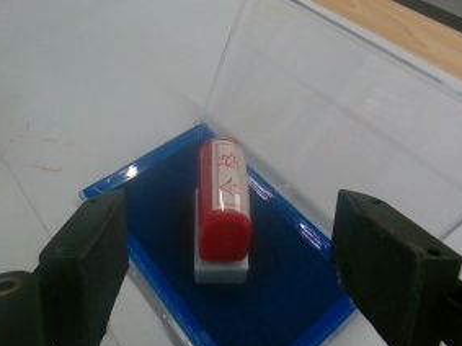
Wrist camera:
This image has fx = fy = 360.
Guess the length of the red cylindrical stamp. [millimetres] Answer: It measures roughly 50 mm.
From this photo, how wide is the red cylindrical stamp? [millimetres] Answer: I'd say 18 mm.
